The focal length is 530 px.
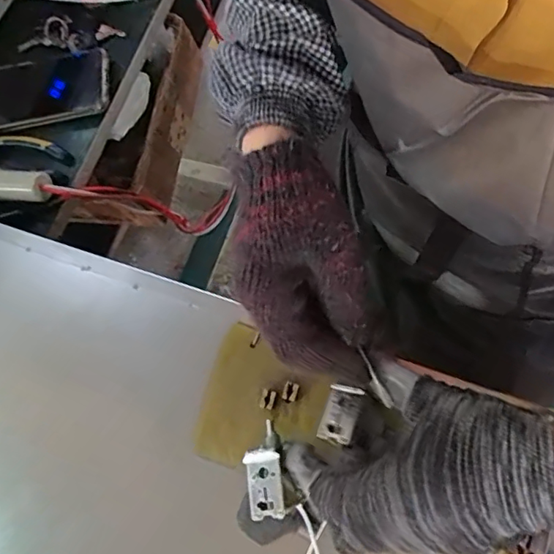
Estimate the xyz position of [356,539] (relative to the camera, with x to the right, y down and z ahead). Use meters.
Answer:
(0.044, 0.136, 0.294)

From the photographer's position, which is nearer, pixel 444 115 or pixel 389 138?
pixel 444 115

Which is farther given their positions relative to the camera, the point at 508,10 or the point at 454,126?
the point at 454,126

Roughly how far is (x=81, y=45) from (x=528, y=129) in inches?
21.96

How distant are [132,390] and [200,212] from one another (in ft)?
2.854

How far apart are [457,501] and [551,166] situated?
16.9 cm

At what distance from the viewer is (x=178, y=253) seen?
1.366 metres

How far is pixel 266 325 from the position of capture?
0.309 metres

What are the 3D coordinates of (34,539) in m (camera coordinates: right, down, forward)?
(-0.184, 0.200, 0.473)

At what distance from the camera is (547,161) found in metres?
0.216

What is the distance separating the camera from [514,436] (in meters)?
0.264

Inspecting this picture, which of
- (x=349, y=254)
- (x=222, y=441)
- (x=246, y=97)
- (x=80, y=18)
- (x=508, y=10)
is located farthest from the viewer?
(x=80, y=18)

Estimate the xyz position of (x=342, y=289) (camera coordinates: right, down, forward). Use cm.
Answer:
(3.9, 0.7, 31.3)

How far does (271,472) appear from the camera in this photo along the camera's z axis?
0.344m

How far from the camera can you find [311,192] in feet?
1.002

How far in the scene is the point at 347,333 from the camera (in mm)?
312

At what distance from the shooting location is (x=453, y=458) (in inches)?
10.66

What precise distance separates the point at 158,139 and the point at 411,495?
0.547 m

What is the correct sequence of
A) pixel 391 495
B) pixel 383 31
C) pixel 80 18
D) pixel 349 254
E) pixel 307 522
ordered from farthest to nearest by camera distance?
1. pixel 80 18
2. pixel 307 522
3. pixel 349 254
4. pixel 391 495
5. pixel 383 31

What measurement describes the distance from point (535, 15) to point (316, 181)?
0.148 m

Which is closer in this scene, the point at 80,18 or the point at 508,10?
the point at 508,10

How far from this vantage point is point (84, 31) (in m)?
0.614

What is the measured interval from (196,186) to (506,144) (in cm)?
117.0
